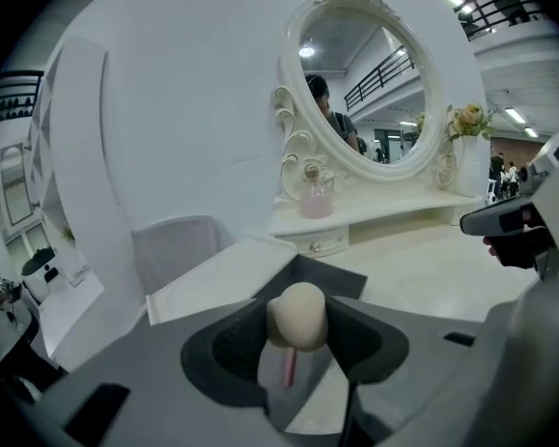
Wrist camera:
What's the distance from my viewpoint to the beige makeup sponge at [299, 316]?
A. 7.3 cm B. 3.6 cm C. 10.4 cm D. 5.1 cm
A.
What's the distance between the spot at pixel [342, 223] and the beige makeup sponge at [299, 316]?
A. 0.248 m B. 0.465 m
A.
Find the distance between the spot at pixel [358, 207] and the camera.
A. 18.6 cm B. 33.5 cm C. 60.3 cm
B.
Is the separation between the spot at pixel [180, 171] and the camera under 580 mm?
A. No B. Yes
B.
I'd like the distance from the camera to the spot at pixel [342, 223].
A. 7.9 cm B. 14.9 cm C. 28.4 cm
C.
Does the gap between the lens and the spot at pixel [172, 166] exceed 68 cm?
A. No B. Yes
A.
